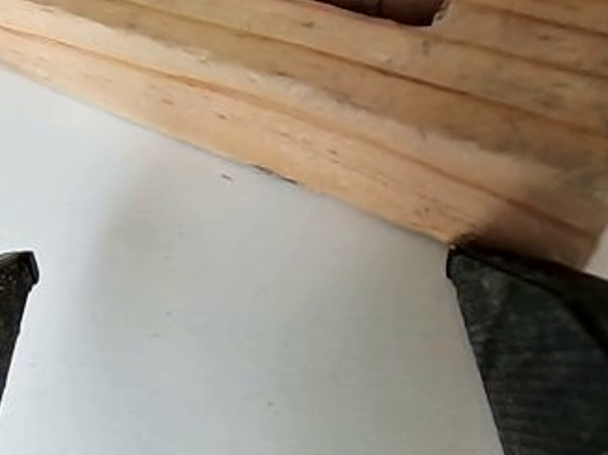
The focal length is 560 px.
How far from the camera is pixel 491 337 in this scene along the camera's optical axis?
8.7 centimetres

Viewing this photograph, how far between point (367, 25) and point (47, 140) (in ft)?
0.259

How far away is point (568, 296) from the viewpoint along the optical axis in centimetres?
7.2

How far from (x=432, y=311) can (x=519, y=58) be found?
0.043 m

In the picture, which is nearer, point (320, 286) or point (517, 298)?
point (517, 298)

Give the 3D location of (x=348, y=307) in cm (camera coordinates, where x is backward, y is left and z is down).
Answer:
(-10.3, -0.8, 1.4)

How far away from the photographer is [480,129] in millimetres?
79

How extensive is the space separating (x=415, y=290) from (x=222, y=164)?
0.047m

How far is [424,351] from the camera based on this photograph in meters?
0.098

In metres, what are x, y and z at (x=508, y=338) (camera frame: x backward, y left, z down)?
(-0.077, -0.026, 0.014)

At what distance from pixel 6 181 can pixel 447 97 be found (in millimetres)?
95

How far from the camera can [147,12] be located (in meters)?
0.098

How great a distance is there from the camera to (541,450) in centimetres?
7.5

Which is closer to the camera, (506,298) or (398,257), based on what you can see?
(506,298)

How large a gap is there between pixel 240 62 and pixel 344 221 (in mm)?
38

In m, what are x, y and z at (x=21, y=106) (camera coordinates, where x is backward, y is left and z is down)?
(-0.131, 0.070, -0.030)

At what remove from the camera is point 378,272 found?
10.6 centimetres

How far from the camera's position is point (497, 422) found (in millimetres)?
86

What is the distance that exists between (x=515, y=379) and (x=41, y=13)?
10.4 cm

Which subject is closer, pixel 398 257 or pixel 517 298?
pixel 517 298

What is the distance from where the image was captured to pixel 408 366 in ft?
0.320
